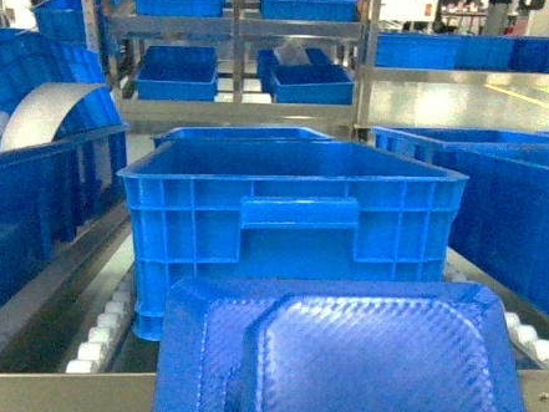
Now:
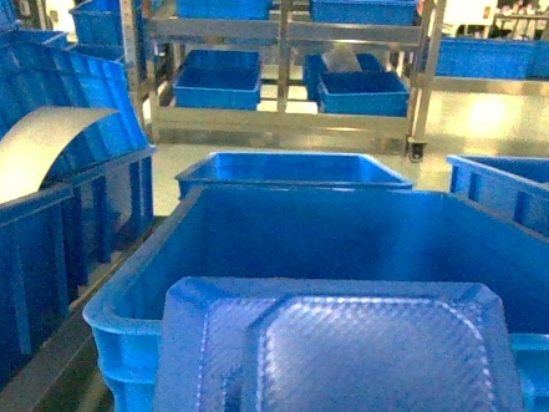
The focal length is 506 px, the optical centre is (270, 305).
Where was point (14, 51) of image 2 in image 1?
[22, 39]
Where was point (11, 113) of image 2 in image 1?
[21, 89]
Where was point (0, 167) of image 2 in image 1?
[21, 123]
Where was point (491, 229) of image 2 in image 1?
[378, 159]
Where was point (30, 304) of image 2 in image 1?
[50, 223]
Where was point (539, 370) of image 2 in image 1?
[363, 195]
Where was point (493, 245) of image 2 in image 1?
[379, 169]
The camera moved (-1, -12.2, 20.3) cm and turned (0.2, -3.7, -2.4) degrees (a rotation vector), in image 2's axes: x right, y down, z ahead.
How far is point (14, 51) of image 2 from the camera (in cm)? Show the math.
Same point in image 1: (22, 39)
Lens distortion: small
Without the rotation = (22, 39) rotated by (-0.2, 3.7, 2.4) degrees = (73, 39)
Disparity in x = 73 - 14 = 59 px
Pixels from centre = 73 - 270 = -197 px
Depth = (focal length · move right - pixels from centre · move ahead) / disparity = (506 · (-1) - (-197) · 20.3) / 59 = (-506 - (-3999.1)) / 59 = 3493.1 / 59 = 59.2 cm
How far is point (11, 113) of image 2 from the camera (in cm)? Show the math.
Same point in image 1: (21, 89)
Lens distortion: small
Without the rotation = (21, 89) rotated by (-0.2, 3.7, 2.4) degrees = (70, 88)
Disparity in x = 70 - 11 = 59 px
Pixels from centre = 70 - 270 = -200 px
Depth = (focal length · move right - pixels from centre · move ahead) / disparity = (506 · (-1) - (-200) · 20.3) / 59 = (-506 - (-4060)) / 59 = 3554 / 59 = 60.2 cm
